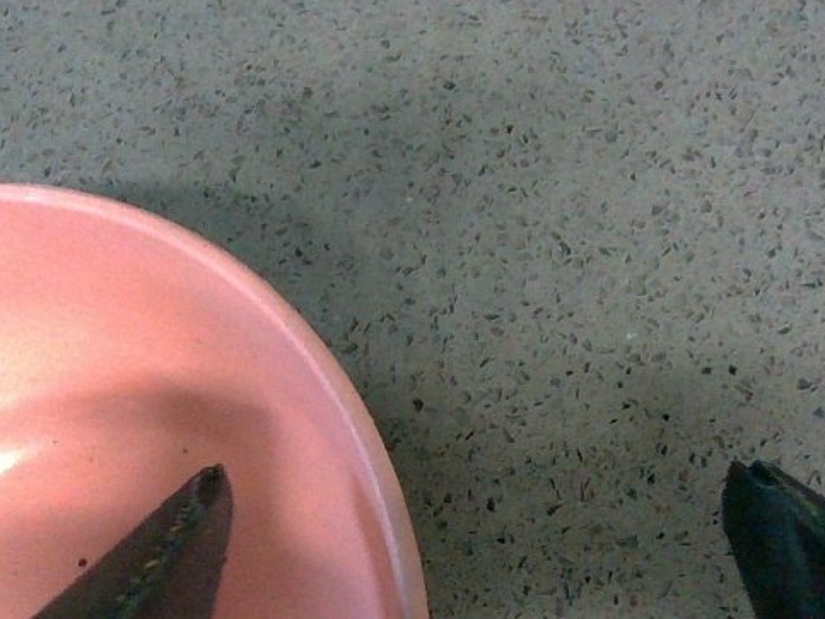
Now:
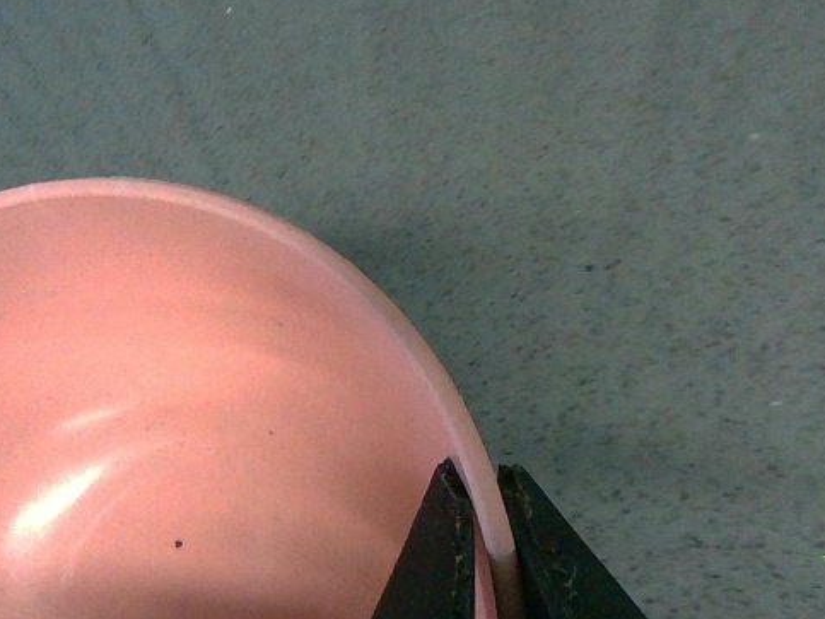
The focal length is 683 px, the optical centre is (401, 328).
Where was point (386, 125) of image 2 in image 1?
out of view
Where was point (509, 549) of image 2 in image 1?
on the gripper
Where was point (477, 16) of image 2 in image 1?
out of view
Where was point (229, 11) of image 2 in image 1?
out of view
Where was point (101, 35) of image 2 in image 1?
out of view
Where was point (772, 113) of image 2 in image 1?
out of view
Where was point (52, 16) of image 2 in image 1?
out of view
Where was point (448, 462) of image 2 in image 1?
on the gripper
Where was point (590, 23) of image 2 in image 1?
out of view
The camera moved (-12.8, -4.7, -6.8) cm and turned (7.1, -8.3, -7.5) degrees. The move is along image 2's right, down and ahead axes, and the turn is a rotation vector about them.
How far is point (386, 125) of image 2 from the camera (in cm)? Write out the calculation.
Match in image 1: out of view, so can't triangulate
Depth by eye ~ 32.9 cm
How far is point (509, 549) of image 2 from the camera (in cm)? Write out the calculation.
Match in image 1: it moves with the camera, so can't triangulate
Depth by eye ~ 8.2 cm
